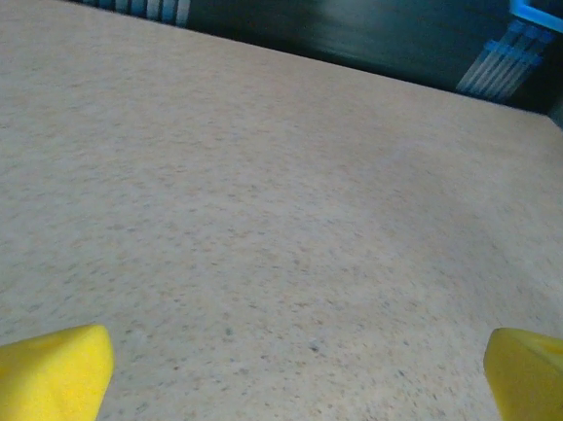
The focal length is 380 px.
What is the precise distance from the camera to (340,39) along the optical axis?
567 mm

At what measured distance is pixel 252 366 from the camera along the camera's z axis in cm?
25.4

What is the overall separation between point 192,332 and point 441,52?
0.598 m

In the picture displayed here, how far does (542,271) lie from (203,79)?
1.472 ft

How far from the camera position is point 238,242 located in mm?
312

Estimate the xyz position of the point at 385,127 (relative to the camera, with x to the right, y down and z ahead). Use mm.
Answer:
(140, -112, 507)

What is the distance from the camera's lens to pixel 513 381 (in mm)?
82

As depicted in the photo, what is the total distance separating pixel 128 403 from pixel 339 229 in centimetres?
22.1

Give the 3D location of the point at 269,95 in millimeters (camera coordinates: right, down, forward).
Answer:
(-15, -140, 462)

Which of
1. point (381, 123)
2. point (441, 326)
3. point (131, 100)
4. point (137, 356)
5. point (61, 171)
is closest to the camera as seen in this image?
point (137, 356)

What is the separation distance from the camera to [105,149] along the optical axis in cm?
32.8

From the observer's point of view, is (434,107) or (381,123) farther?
(434,107)

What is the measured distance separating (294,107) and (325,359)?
30.3 centimetres

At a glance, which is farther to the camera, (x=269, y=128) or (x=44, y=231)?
(x=269, y=128)

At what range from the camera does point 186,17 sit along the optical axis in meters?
0.504

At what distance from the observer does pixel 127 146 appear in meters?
0.338

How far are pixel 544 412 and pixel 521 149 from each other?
65.7cm

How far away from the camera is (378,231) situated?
375 mm

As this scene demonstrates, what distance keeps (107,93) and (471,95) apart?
25.14 inches

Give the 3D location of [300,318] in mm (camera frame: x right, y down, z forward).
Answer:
(15, 82, 288)

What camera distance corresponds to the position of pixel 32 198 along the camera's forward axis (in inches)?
10.92

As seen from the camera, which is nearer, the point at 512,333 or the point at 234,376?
the point at 512,333

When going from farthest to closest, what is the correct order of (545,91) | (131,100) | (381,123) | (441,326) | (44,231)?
(545,91) → (381,123) → (131,100) → (441,326) → (44,231)
